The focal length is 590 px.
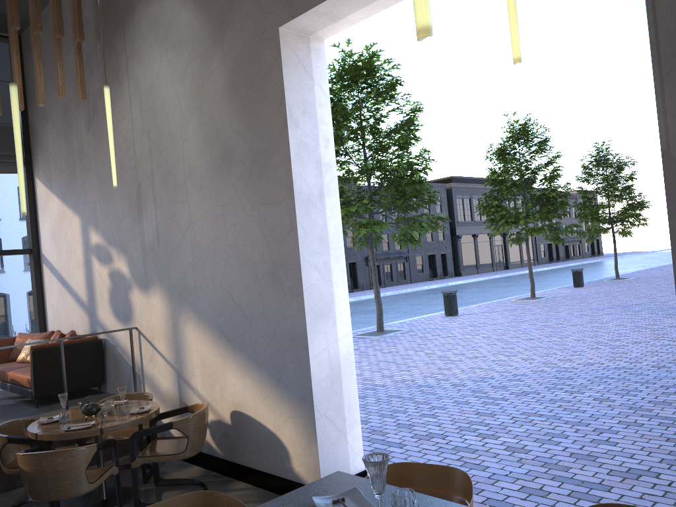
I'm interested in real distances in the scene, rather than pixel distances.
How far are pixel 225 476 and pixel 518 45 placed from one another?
462cm

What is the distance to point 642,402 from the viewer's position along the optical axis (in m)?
6.87

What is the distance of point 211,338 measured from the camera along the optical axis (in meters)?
5.63

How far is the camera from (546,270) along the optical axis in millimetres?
44630

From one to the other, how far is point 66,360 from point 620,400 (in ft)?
22.0

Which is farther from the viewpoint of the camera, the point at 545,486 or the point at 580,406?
the point at 580,406

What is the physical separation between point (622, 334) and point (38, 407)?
10459 millimetres

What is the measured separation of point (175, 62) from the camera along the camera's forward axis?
5.83m

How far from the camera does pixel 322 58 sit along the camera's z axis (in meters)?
4.97

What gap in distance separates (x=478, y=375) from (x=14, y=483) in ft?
20.9

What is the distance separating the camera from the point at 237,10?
5028 millimetres

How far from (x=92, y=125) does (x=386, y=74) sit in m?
9.24

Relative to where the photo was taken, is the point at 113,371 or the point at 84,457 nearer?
the point at 84,457

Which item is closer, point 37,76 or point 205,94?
point 205,94

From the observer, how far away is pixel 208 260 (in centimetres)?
559

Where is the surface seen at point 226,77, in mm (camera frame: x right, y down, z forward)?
(-989, -1564, 5204)

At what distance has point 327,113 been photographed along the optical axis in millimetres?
4957

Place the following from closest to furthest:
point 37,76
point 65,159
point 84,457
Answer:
point 84,457, point 37,76, point 65,159

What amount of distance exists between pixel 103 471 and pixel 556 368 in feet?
22.9

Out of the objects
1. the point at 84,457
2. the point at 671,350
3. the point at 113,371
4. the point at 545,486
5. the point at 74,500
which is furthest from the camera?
the point at 671,350

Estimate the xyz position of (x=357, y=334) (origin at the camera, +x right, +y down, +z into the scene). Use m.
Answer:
(0.52, 2.15, 15.54)

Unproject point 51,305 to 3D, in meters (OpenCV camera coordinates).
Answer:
(-4.32, 0.78, 8.81)

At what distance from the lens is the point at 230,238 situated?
530 centimetres
